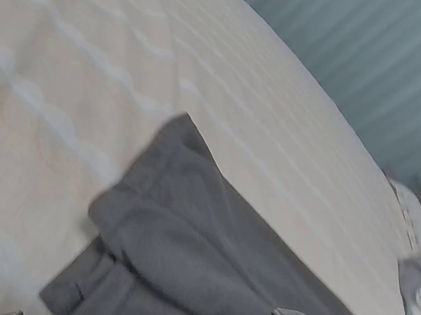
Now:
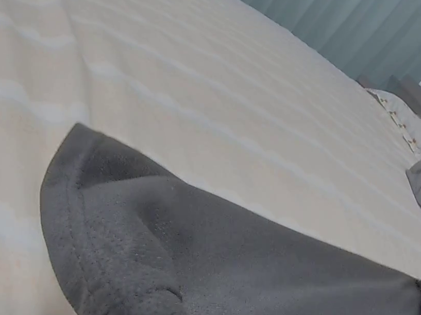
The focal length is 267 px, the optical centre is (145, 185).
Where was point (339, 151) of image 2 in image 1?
[344, 220]
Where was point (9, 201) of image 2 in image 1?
[109, 152]
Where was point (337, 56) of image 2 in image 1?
[372, 142]
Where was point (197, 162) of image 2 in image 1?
[236, 180]
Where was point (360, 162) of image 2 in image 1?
[360, 237]
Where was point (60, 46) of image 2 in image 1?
[160, 55]
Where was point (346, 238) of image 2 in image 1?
[329, 286]
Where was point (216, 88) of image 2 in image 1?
[263, 132]
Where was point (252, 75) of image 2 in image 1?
[293, 133]
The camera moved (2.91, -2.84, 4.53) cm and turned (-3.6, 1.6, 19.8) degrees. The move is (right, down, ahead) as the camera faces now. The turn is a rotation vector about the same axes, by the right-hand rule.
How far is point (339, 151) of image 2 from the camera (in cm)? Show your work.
Same point in image 1: (344, 220)
Lens distortion: too large to triangulate
Depth ~ 32.8 cm
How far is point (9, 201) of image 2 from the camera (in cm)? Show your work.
Same point in image 1: (109, 152)
Lens distortion: too large to triangulate
Depth ~ 11.7 cm
